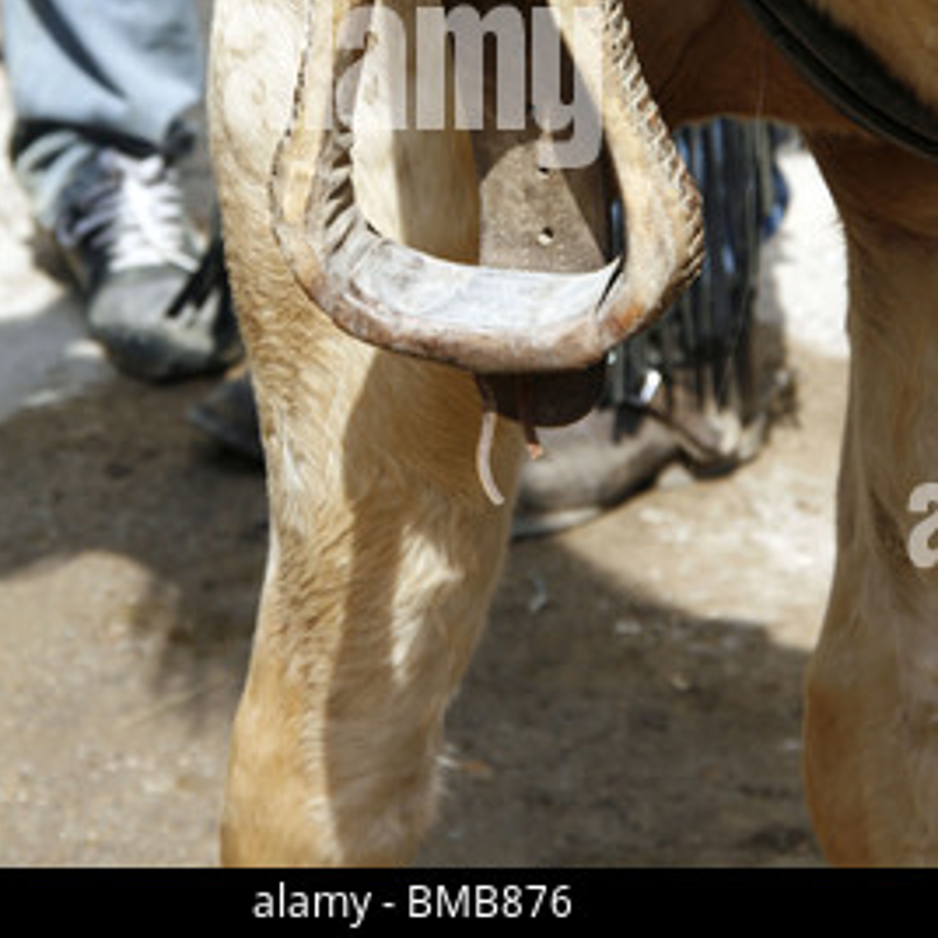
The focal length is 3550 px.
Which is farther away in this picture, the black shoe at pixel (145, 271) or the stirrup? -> the black shoe
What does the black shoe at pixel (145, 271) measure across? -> 0.08 meters
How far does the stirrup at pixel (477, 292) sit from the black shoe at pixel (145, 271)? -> 1.08 meters
